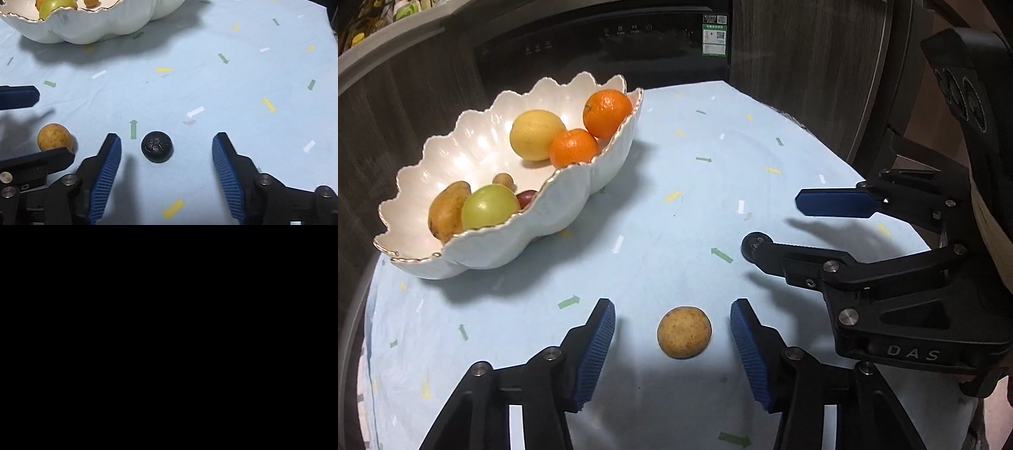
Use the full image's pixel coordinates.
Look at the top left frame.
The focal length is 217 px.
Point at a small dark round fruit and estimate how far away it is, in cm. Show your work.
Location: (157, 146)
Opposite edges: (146, 158), (168, 136)
Size in pixels = sqrt((168 - 146)**2 + (158 - 136)**2) = 31 px
Real size ~ 2.1 cm
Depth = focal length * real size / size in pixels = 217 * 2.1 / 31 = 14.7 cm
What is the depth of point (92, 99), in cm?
17.7
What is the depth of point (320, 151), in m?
0.127
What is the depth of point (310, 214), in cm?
5.3
